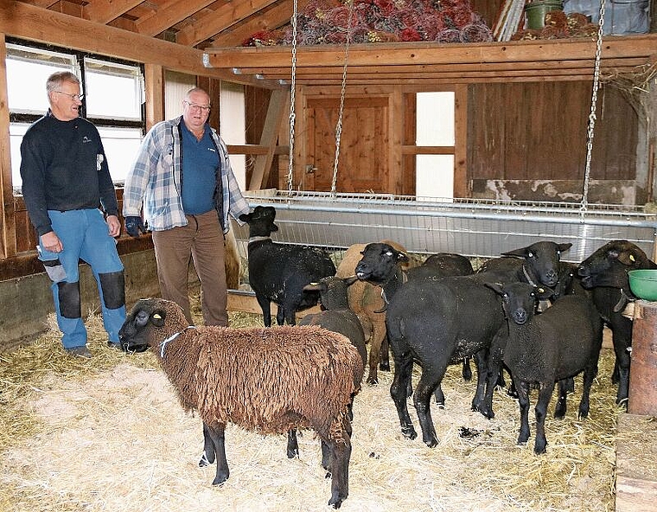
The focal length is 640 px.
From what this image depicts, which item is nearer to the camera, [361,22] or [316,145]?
[361,22]

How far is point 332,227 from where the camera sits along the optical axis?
22.8ft

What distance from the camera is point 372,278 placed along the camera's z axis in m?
4.94

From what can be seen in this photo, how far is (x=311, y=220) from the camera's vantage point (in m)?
7.07

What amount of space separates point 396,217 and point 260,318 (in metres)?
2.26

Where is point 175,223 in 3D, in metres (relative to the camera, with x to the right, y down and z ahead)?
(-1.35, -0.29, 5.68)

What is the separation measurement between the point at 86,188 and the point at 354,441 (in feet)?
11.2

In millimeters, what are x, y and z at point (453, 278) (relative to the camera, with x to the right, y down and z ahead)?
(931, 164, 4781)

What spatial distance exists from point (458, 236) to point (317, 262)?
1460 millimetres

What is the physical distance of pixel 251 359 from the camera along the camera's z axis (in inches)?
142

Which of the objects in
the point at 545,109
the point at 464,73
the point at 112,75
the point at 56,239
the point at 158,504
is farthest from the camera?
the point at 545,109

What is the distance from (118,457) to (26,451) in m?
0.64

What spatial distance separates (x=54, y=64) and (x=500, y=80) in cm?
671

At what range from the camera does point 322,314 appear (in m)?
4.54

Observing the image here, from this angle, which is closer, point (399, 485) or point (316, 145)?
point (399, 485)

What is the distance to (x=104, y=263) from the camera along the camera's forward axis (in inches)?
242

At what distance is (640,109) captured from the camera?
30.9 feet

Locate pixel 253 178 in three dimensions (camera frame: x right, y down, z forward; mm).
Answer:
(-1309, -1354, 11227)

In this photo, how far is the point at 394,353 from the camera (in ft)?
15.0

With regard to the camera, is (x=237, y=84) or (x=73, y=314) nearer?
(x=73, y=314)

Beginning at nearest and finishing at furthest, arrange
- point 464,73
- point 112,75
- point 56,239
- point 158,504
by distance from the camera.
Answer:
1. point 158,504
2. point 56,239
3. point 112,75
4. point 464,73

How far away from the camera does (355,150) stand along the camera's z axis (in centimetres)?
1216

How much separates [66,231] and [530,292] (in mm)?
4080
